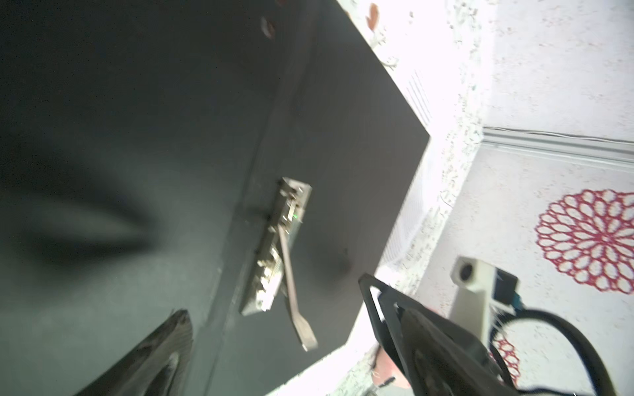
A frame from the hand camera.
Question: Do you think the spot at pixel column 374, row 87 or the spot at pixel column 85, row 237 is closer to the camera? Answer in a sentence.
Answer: Of the spot at pixel column 374, row 87 and the spot at pixel column 85, row 237, nearest the camera position is the spot at pixel column 85, row 237.

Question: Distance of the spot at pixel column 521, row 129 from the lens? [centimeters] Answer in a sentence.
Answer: Seen from the camera, the spot at pixel column 521, row 129 lies at a depth of 57.4cm.

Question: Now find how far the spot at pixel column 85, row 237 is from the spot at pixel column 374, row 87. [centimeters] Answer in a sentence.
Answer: The real-world distance between the spot at pixel column 374, row 87 and the spot at pixel column 85, row 237 is approximately 20.3cm.

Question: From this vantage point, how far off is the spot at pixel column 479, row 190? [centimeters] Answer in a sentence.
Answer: The depth of the spot at pixel column 479, row 190 is 63.3cm.

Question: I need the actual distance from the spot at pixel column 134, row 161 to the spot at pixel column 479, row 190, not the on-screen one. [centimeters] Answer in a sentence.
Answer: A straight line from the spot at pixel column 134, row 161 to the spot at pixel column 479, row 190 would be 79.7cm long.

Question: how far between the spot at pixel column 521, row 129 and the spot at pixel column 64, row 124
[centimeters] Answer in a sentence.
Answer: The distance separating the spot at pixel column 521, row 129 and the spot at pixel column 64, row 124 is roughly 83.8cm.

